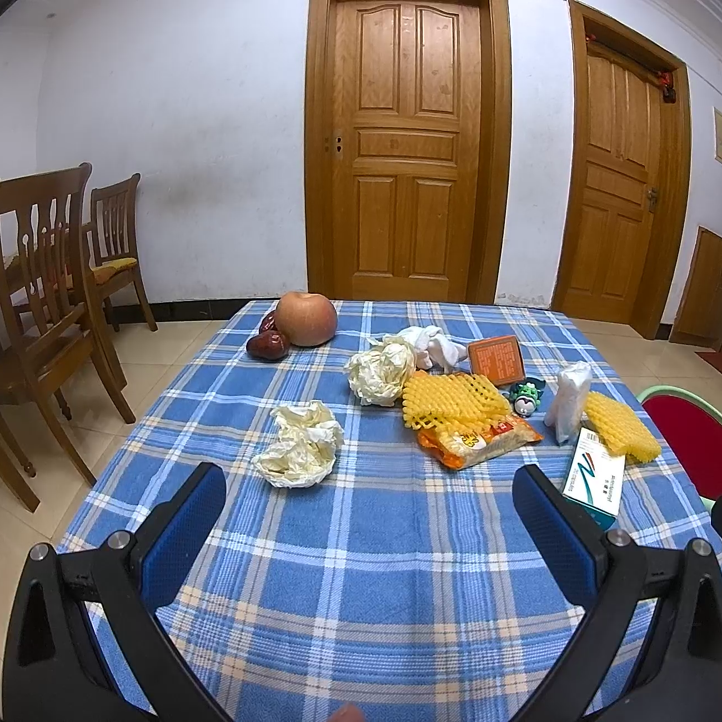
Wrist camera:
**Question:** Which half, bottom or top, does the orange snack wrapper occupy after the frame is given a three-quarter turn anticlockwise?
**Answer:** bottom

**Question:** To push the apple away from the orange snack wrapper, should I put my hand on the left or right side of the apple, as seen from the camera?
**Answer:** right

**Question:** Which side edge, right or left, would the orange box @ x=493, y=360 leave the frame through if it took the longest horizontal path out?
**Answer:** left

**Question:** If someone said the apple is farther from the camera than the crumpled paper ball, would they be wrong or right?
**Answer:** right

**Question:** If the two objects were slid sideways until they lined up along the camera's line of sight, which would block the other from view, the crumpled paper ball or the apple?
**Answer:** the crumpled paper ball

